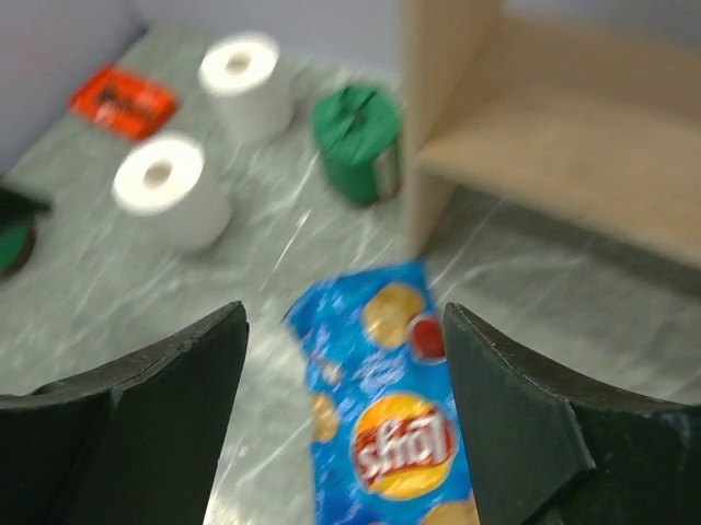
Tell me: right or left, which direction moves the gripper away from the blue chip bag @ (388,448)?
left
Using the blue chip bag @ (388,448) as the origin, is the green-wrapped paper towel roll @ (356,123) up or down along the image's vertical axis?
up
